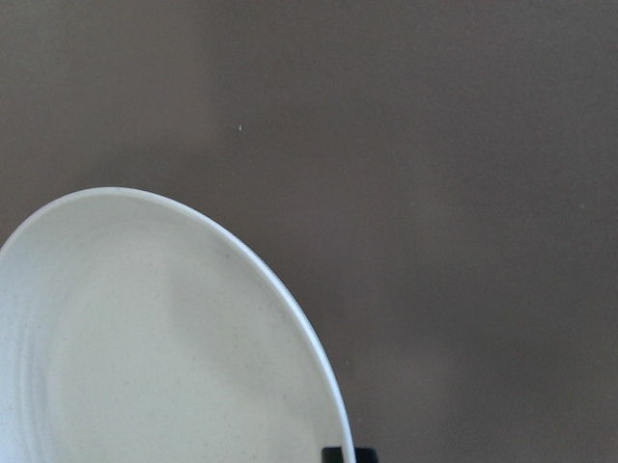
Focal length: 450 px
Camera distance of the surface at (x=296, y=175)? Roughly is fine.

20 centimetres.

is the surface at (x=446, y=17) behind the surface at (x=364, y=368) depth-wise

No.

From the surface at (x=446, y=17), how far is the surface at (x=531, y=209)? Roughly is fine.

8 centimetres.

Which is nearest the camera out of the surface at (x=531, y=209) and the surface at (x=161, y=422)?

The surface at (x=531, y=209).

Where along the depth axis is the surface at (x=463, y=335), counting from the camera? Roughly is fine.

19 centimetres.

